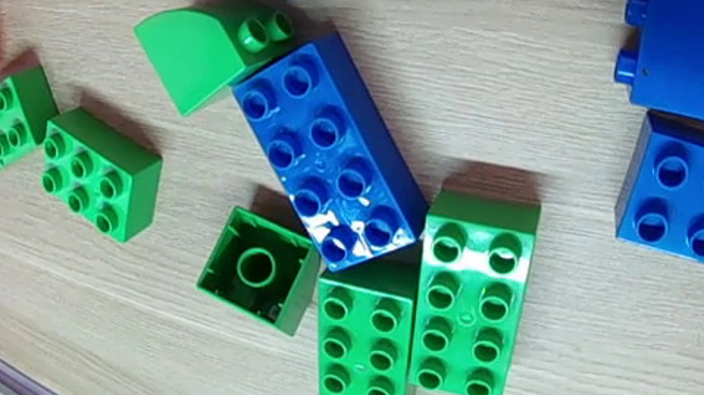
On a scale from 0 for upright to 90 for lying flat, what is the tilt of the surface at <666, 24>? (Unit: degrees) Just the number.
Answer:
90
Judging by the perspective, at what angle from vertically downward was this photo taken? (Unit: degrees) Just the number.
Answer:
32
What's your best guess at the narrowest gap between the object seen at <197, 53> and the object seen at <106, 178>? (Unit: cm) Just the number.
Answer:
4.7
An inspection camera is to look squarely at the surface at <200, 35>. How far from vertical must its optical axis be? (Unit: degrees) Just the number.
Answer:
1
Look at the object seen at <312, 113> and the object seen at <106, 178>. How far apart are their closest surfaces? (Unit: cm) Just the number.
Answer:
5.7
